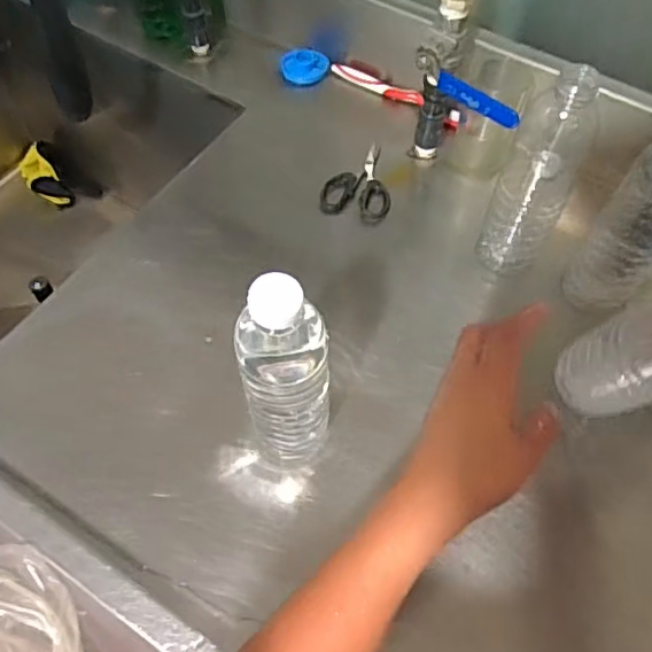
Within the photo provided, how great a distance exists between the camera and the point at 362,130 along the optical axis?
2.427 feet

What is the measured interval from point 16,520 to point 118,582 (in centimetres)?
9.9

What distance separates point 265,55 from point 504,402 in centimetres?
61.2

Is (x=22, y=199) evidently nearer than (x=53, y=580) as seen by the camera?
No

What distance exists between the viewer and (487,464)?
1.168 ft

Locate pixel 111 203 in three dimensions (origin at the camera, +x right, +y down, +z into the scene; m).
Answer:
(-0.380, -0.217, 1.134)

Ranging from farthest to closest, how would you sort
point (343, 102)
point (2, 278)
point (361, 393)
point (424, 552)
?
point (2, 278)
point (343, 102)
point (361, 393)
point (424, 552)

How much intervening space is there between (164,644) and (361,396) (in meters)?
0.240

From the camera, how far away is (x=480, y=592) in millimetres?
472

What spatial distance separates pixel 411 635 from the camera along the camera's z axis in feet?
1.510

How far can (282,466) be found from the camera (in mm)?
525

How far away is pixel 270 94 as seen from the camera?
0.759m

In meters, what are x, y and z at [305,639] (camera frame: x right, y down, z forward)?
(-0.010, 0.161, 0.328)

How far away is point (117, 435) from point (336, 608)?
281 millimetres

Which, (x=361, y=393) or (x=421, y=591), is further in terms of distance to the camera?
(x=361, y=393)

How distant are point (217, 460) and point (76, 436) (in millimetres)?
119

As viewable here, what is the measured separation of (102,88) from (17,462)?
60.6cm

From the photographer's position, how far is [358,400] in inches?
21.64

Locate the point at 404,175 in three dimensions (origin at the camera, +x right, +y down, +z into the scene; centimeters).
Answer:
(8.7, -16.8, 71.0)

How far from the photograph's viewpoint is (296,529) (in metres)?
0.503

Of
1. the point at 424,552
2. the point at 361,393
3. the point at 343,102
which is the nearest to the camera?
the point at 424,552

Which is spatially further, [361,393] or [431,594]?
[361,393]

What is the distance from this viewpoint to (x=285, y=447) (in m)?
0.521
